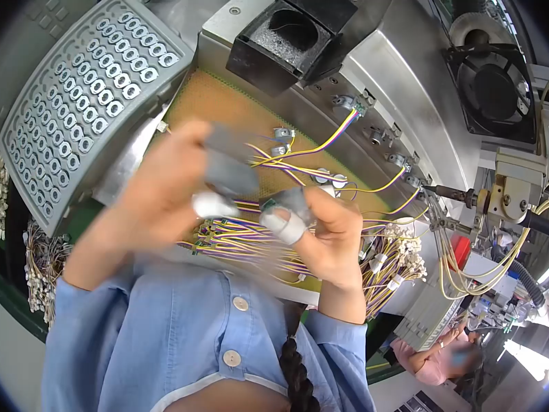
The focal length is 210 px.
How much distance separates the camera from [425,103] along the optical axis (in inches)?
5.74

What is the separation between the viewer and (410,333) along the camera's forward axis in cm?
70.3

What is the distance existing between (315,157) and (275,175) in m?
0.074

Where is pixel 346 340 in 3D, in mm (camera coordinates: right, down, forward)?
(101, 188, 238)

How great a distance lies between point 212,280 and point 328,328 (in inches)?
6.86

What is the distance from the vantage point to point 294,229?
149 millimetres

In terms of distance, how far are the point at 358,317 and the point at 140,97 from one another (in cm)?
45.8

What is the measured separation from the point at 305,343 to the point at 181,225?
0.642 feet

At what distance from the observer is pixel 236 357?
163 mm

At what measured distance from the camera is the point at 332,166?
1.132 feet

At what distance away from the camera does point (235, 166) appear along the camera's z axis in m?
0.113

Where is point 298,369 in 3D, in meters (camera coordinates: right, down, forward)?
(0.025, 0.169, 0.168)

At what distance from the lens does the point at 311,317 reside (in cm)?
30.0

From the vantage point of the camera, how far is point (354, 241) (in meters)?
0.160

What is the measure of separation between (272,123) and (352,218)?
19.8 centimetres

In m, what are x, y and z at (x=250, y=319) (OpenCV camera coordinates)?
(-0.024, 0.117, 0.192)

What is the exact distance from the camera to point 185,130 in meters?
0.122
